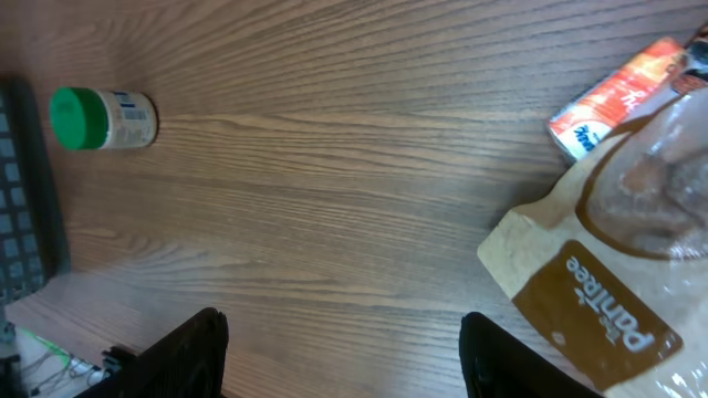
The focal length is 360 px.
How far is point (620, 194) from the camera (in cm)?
19.7
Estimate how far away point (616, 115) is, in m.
0.22
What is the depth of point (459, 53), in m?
0.27
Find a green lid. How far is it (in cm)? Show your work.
Pixel: (77, 110)
Edge pixels: (79, 88), (79, 148)
Span in pixels = 148 - 88 = 60 px
Actual span ≈ 6.2 cm
Depth = focal length * actual span / span in pixels = 360 * 6.2 / 60 = 37.2 cm
